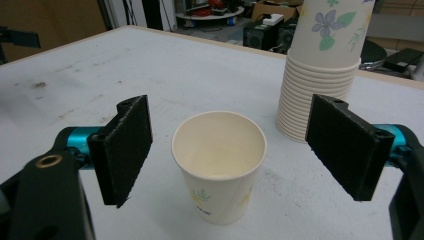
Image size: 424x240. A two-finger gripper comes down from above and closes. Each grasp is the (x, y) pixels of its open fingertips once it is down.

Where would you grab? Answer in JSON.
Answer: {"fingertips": [[165, 167], [274, 163]]}

